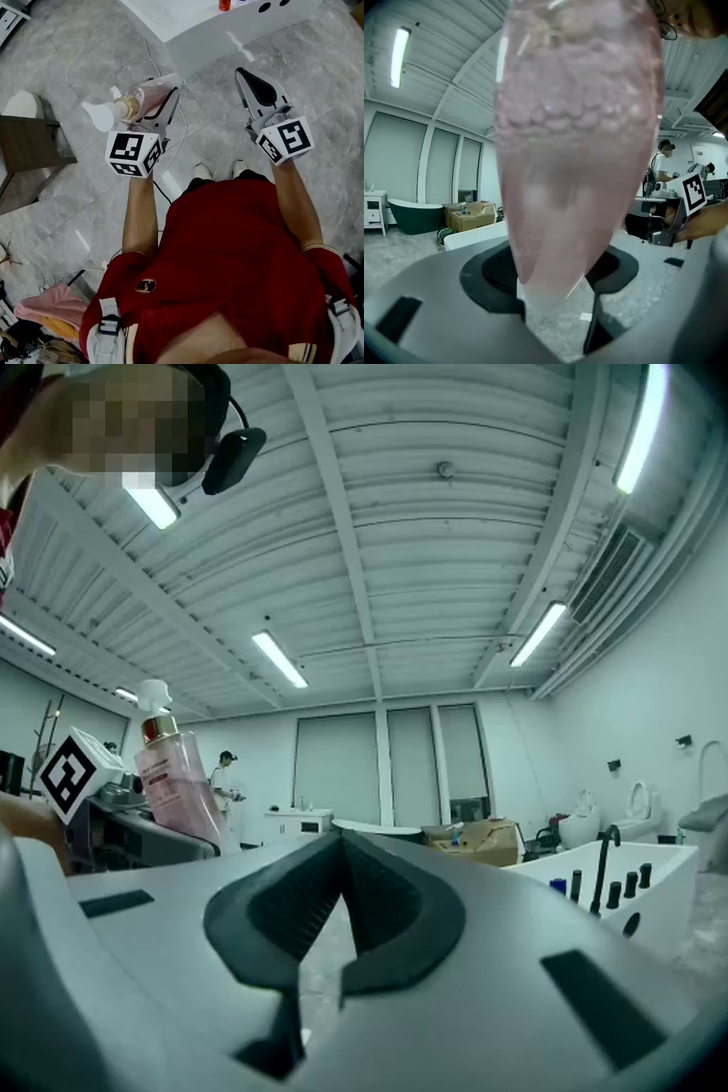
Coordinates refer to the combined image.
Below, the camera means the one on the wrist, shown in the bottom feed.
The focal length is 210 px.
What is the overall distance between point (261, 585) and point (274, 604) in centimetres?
28.4

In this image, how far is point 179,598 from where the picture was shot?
5.389 ft

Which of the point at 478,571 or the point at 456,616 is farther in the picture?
the point at 456,616

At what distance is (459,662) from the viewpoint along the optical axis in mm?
3341

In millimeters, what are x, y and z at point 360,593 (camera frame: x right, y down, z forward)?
(-13, -1275, 1844)

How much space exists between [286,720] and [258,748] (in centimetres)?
83.2

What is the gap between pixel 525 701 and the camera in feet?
12.233

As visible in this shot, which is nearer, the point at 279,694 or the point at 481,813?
the point at 481,813

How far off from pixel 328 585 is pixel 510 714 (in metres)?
3.768

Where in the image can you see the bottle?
[176,784]

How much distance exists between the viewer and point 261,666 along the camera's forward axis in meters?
3.054

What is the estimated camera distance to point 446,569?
1766mm

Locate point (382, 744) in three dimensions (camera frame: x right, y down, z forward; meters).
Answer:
(0.322, 0.294, 3.857)

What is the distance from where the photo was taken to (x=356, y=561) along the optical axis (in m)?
1.521

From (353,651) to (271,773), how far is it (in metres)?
2.799

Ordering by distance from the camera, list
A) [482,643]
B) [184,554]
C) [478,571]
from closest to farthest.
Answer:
1. [184,554]
2. [478,571]
3. [482,643]

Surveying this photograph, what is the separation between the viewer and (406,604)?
2.210 metres

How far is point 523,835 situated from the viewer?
3026 mm
